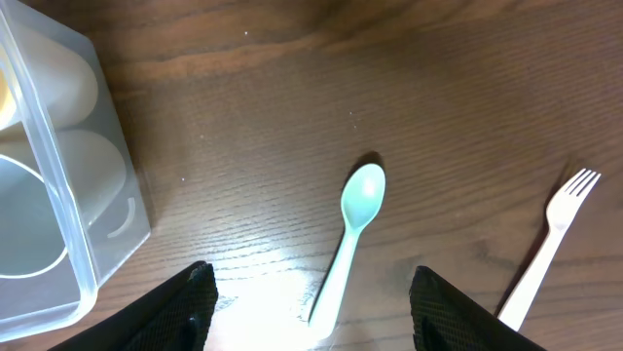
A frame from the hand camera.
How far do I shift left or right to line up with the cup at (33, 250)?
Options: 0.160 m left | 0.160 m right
0.160 m left
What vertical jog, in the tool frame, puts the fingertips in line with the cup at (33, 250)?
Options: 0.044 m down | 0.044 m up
0.044 m down
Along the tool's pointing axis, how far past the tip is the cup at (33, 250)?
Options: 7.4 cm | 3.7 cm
7.4 cm
